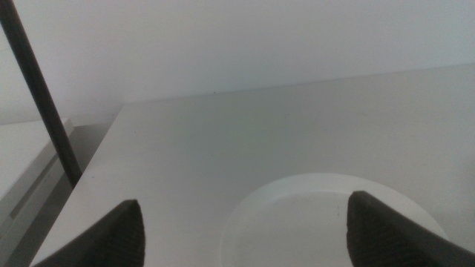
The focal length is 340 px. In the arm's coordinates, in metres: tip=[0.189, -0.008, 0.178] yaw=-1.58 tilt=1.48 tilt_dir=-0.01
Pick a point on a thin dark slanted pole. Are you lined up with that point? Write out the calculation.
Thin dark slanted pole: at (41, 93)
Going straight down, the gripper lands: below the image
Gap right in the image ≈ -0.239 m
Gap up in the image ≈ 0.291 m
Image right, in the arm's axes = (cos(yaw), sin(yaw)) = (cos(-1.58), sin(-1.58)) = (-0.009, -1.000)
Image up, in the arm's axes = (-sin(yaw), cos(yaw)) = (1.000, -0.009)
Move = gap right · image right + gap up · image up = -0.239 · (-0.009, -1.000) + 0.291 · (1.000, -0.009) = (0.293, 0.236) m
New position = tip + move = (0.189, -0.008) + (0.293, 0.236) = (0.482, 0.228) m
Length of the move = √(0.293² + 0.236²) = 0.376 m
Lined up (within 0.02 m)? 0.376 ≥ 0.02, so no
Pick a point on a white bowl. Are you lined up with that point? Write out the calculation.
White bowl: at (326, 211)
Going straight down, the gripper lands: below the image
Gap right in the image ≈ 0.072 m
Gap up in the image ≈ 0.170 m
Image right, in the arm's axes = (cos(yaw), sin(yaw)) = (cos(-1.58), sin(-1.58)) = (-0.009, -1.000)
Image up, in the arm's axes = (-sin(yaw), cos(yaw)) = (1.000, -0.009)
Move = gap right · image right + gap up · image up = 0.072 · (-0.009, -1.000) + 0.170 · (1.000, -0.009) = (0.169, -0.074) m
New position = tip + move = (0.189, -0.008) + (0.169, -0.074) = (0.358, -0.082) m
Length of the move = √(0.169² + (-0.074)²) = 0.184 m
Lined up (within 0.02 m)? 0.184 ≥ 0.02, so no
